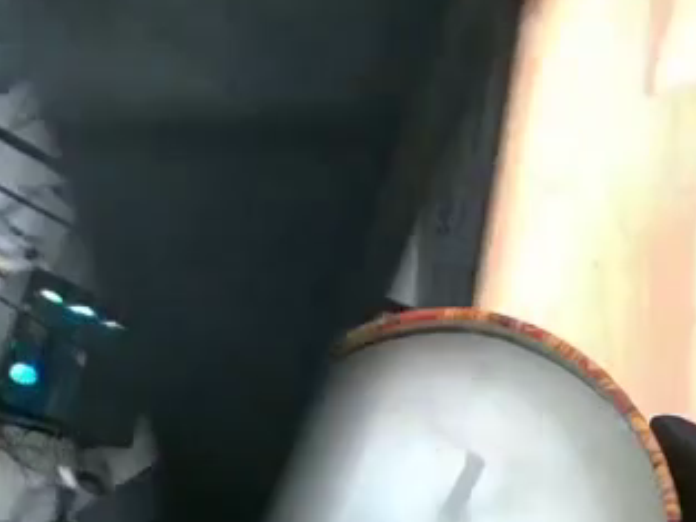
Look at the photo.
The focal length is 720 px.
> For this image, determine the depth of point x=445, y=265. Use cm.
55.9
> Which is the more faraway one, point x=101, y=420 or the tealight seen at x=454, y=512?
point x=101, y=420
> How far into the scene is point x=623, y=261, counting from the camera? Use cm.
46.8
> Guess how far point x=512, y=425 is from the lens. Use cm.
9.9
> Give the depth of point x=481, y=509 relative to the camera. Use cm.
9.3
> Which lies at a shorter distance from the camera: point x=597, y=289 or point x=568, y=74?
point x=597, y=289
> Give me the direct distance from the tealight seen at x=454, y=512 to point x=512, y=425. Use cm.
1.5
